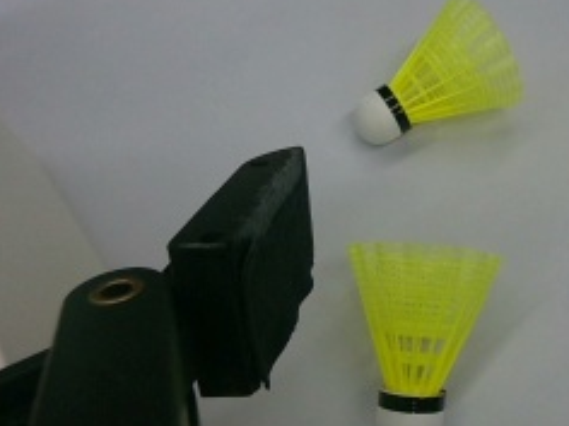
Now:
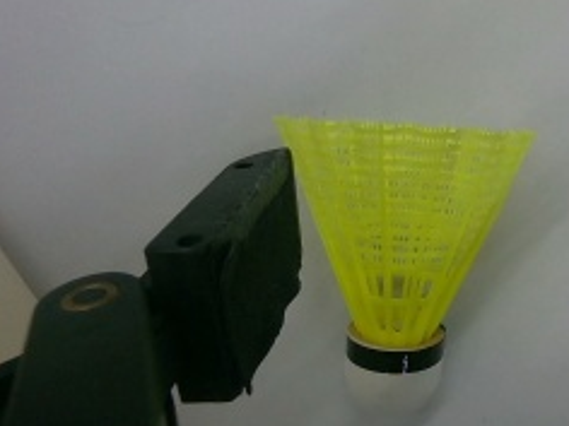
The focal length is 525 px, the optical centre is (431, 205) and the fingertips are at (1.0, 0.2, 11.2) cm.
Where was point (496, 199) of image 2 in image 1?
[483, 296]
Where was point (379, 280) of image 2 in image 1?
[405, 343]
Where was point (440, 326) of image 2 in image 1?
[443, 385]
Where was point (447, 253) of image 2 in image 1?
[452, 327]
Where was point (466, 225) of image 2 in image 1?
[464, 308]
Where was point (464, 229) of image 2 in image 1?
[463, 311]
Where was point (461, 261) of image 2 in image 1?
[461, 337]
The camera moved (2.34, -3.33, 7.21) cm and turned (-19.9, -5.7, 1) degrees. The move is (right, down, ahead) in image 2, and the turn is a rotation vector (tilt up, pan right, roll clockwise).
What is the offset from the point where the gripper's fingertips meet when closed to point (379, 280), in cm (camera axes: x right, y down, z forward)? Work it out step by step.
In image 1: (405, 343)
Lens distortion: small
Corrected for the turn = (405, 343) rotated by (19.9, 5.7, -1) degrees = (459, 157)
Shift in y = 157 - 280 = -123 px
Pixels from centre = 157 - 205 = -48 px
Depth = (focal length * move down - pixels from centre * move ahead) / shift = (525 * (-3.33) - (-48) * 7.21) / (-123) = (-1748.25 - (-346.08)) / (-123) = -1402.17 / (-123) = 11.4 cm
Right of the camera = (x - centre x) * depth / focal length = (379 - 431) * 11.4 / 525 = -1.1 cm
Down from the camera = (y - centre y) * depth / focal length = (280 - 205) * 11.4 / 525 = 1.6 cm
From the fingertips = (right, down, depth) - fingertips = (-1.1, 1.6, 11.4) - (1.0, 0.2, 11.2) = (-2.1, 1.4, 0.2) cm
Would closing now pinch that exact spot? maybe
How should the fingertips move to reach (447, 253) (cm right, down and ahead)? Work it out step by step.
In image 1: (452, 327)
Lens distortion: small
Corrected for the turn = (452, 327) rotated by (19.9, 5.7, -1) degrees = (505, 142)
Shift in y = 142 - 253 = -111 px
Pixels from centre = 142 - 205 = -63 px
Depth = (focal length * move down - pixels from centre * move ahead) / shift = (525 * (-3.33) - (-63) * 7.21) / (-111) = (-1748.25 - (-454.23)) / (-111) = -1294.02 / (-111) = 11.7 cm
Right of the camera = (x - centre x) * depth / focal length = (447 - 431) * 11.7 / 525 = 0.4 cm
Down from the camera = (y - centre y) * depth / focal length = (253 - 205) * 11.7 / 525 = 1.1 cm
From the fingertips = (right, down, depth) - fingertips = (0.4, 1.1, 11.7) - (1.0, 0.2, 11.2) = (-0.6, 0.9, 0.5) cm
Would closing now pinch that exact spot? maybe
